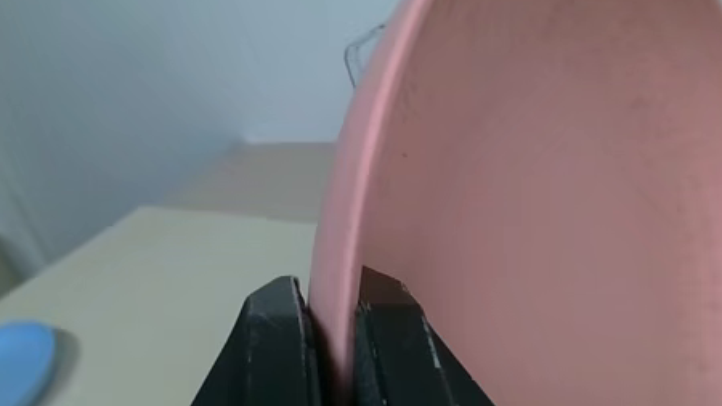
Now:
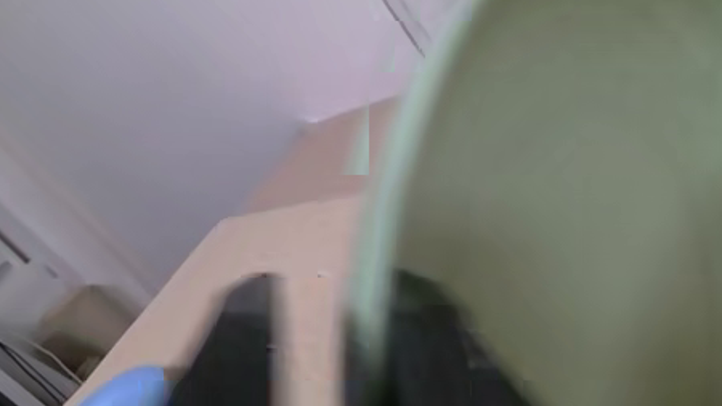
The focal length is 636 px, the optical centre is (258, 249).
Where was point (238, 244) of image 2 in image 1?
[151, 234]
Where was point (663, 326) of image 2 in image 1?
hidden
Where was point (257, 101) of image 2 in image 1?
[205, 108]
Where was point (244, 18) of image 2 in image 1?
[216, 30]
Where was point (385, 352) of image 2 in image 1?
on the gripper
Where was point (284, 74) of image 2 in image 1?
[237, 92]
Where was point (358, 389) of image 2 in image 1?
on the gripper
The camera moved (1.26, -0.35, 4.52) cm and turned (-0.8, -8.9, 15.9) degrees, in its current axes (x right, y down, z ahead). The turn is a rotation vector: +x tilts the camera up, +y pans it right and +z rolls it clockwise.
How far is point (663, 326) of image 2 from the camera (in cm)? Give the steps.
Same point in image 1: hidden, so can't triangulate
Depth: about 14.9 cm
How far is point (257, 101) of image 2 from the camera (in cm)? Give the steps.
Same point in image 1: (205, 108)
Lens distortion: small
Corrected for the turn = (205, 108) rotated by (0.8, 8.9, -15.9) degrees = (265, 106)
Shift in x = 265 - 257 = 8 px, too small to triangulate
Depth: about 92.1 cm
